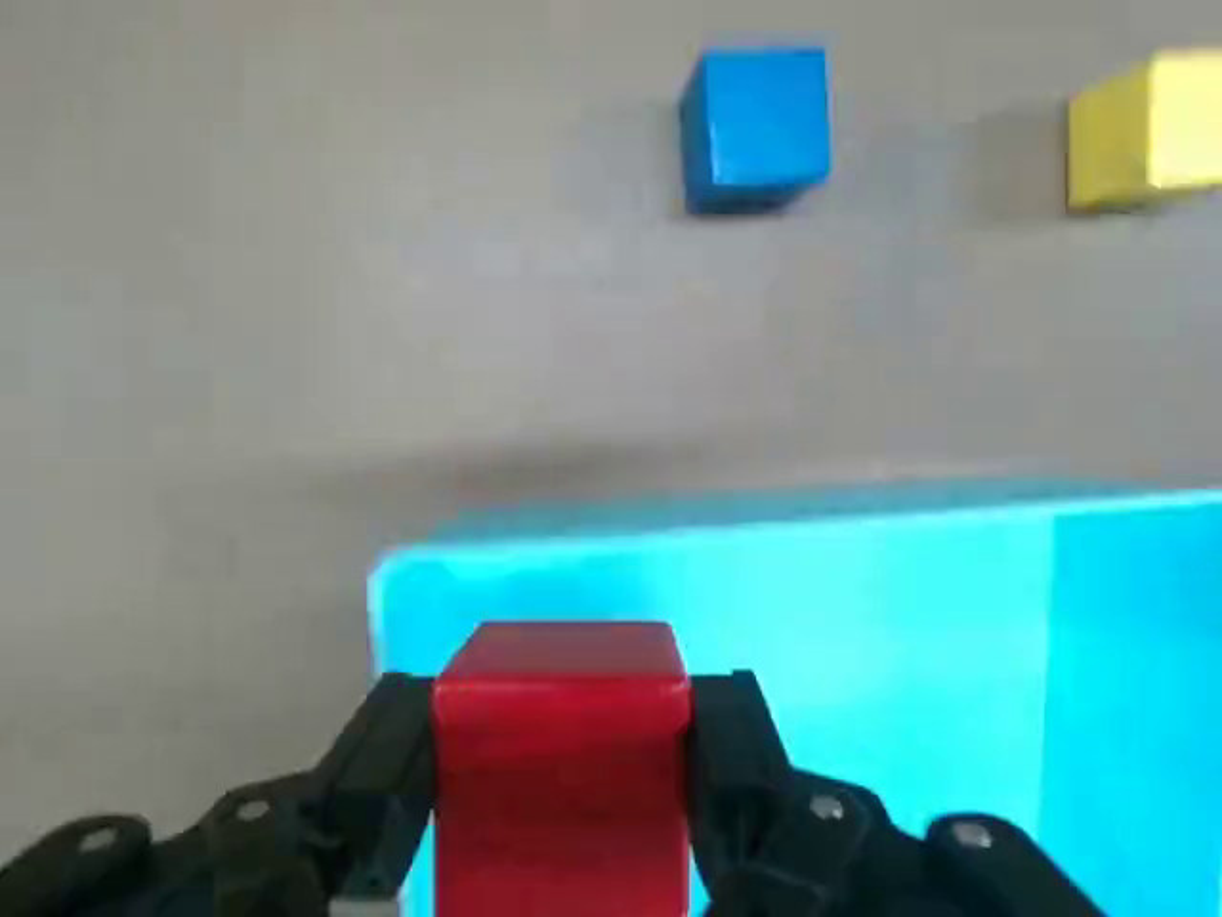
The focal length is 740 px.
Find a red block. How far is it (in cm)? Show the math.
Position in the image: (558, 717)
Opposite edges: (440, 769), (682, 769)
Apparent span = 682 - 440 = 242 px
Physical span ≈ 4.1 cm
Distance from the camera = focal length × physical span / apparent span = 740 × 4.1 / 242 = 12.5 cm
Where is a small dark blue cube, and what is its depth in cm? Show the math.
Position in the image: (753, 113)
Opposite edges: (682, 132), (829, 127)
Apparent span = √((829 - 682)² + (132 - 127)²) = 147 px
Physical span ≈ 6.1 cm
Distance from the camera = focal length × physical span / apparent span = 740 × 6.1 / 147 = 30.7 cm
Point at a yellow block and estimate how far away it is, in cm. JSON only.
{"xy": [1148, 125], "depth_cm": 29.9}
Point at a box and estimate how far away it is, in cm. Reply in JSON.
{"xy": [995, 648], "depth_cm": 37.4}
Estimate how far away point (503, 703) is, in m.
0.124
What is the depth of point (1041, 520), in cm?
36.7
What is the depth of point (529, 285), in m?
0.329
